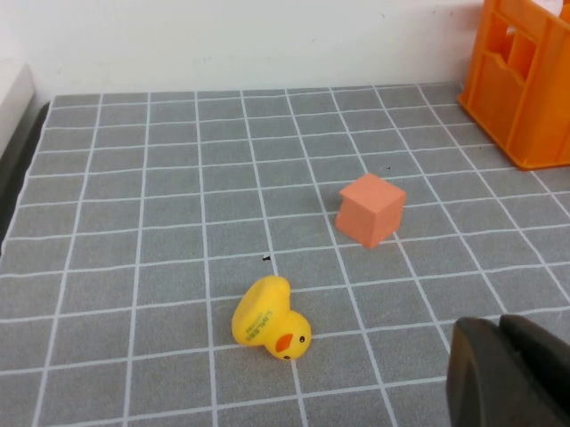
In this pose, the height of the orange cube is 3.8 centimeters.
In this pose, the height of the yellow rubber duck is 4.0 centimeters.
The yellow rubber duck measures 4.8 centimeters across.
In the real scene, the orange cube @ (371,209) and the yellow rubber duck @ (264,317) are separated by 13.0 centimeters, point to point.
